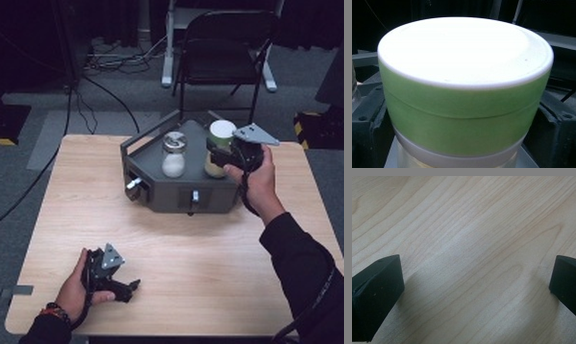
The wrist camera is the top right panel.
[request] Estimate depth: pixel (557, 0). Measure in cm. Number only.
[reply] 84.0
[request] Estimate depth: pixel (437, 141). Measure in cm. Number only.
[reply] 6.2
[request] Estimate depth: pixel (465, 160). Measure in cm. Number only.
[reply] 6.6
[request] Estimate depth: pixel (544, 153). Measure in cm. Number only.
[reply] 8.1
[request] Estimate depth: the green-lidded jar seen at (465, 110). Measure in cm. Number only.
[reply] 5.5
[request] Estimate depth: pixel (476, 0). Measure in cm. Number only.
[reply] 183.2
